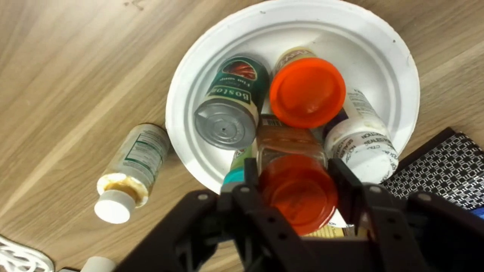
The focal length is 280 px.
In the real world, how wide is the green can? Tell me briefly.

4.0 centimeters, roughly.

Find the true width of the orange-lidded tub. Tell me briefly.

About 5.0 centimeters, judging by the image.

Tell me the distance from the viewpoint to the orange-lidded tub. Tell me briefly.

Around 18.8 centimeters.

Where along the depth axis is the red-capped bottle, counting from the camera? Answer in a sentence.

It's 17.7 centimeters away.

